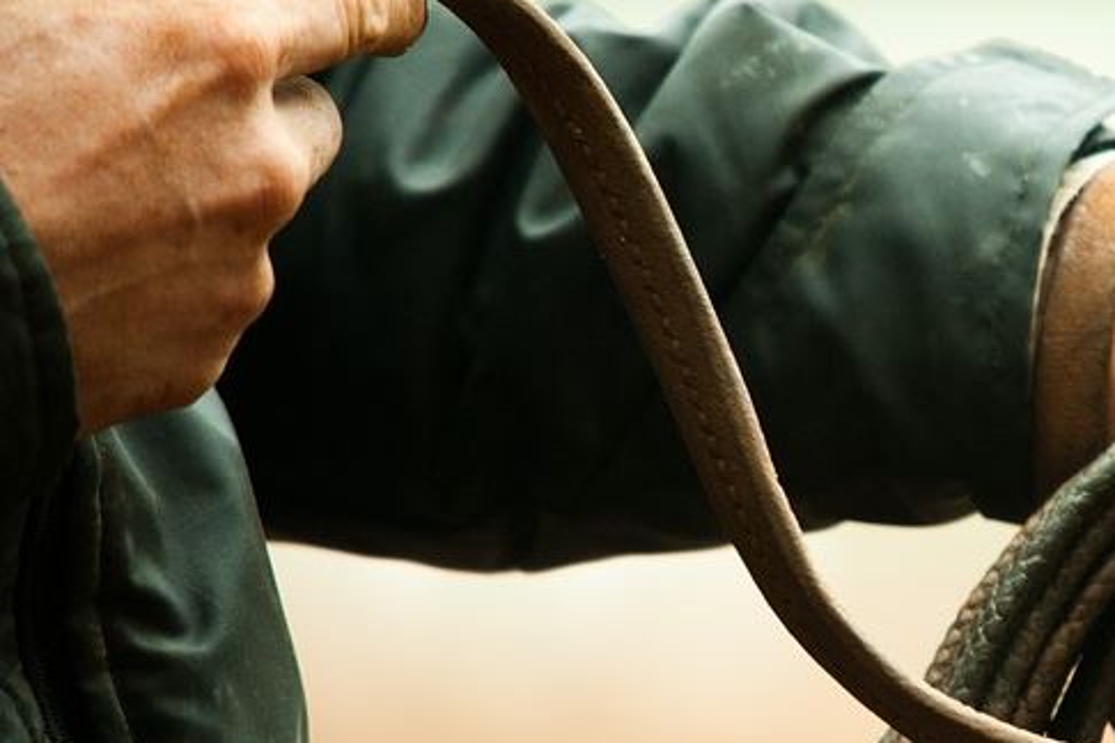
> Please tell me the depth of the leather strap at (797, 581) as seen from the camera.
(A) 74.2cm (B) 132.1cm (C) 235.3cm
(A) 74.2cm
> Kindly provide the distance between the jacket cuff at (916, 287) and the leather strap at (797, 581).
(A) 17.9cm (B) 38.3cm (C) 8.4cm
(A) 17.9cm
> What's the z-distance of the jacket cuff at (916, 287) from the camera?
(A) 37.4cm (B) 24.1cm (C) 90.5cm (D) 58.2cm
(C) 90.5cm
